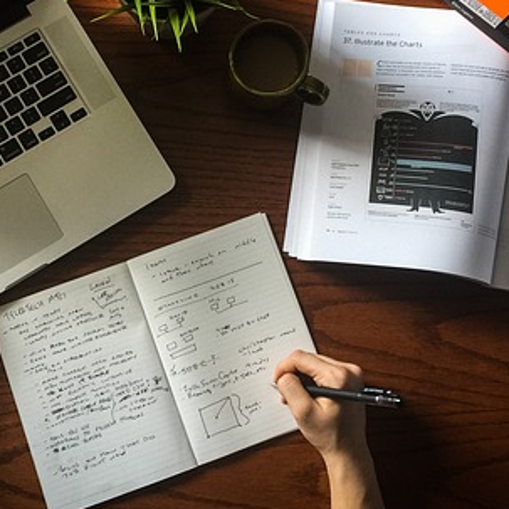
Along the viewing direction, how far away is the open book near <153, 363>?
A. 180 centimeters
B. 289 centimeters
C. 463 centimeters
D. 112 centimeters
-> D.
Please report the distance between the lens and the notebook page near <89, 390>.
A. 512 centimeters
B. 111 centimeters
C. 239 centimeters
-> B.
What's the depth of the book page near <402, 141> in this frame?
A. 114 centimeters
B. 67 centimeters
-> A.
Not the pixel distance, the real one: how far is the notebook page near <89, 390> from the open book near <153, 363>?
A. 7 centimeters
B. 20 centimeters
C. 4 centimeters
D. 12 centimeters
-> A.
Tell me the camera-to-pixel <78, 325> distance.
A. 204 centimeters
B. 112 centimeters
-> B.
